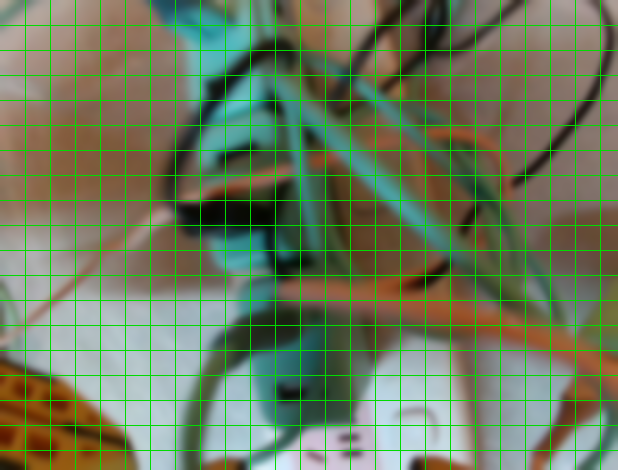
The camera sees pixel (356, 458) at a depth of 14.4 centimeters.
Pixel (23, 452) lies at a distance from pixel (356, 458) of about 11.2 centimeters.
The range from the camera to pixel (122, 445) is 10.9 centimeters.
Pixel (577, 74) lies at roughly 14.6 centimeters from the camera.
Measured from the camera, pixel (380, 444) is 14.1 centimeters away.
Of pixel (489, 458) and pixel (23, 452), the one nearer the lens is pixel (23, 452).
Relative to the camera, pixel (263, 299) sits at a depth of 12.1 centimeters.
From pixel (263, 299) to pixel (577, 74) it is 14.9 centimeters.
